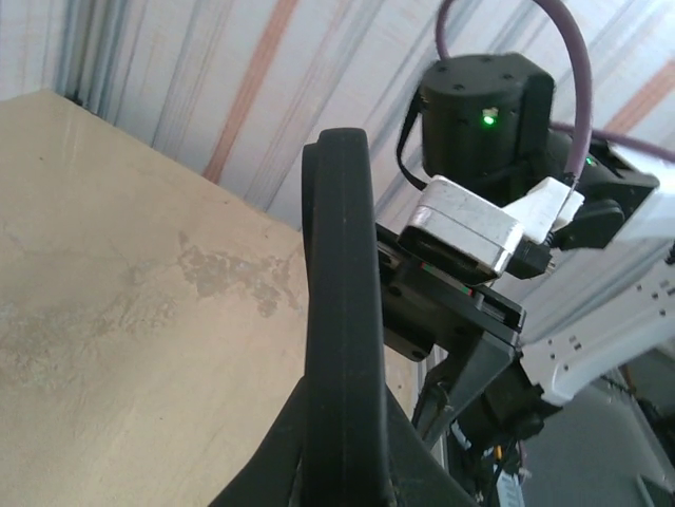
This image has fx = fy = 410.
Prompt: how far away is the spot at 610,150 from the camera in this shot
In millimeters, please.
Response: 278 mm.

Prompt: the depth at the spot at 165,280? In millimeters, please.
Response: 503 mm.

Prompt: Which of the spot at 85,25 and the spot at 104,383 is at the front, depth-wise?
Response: The spot at 104,383.

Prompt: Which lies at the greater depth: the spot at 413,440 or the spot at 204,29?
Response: The spot at 204,29.

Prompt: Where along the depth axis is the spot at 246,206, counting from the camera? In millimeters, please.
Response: 700 mm.

